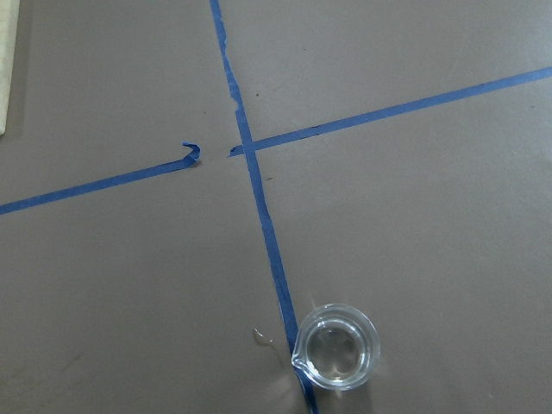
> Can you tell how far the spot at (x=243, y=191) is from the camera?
35.4 cm
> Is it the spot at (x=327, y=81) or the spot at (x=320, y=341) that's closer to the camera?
the spot at (x=320, y=341)
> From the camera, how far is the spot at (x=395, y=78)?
39.2 cm
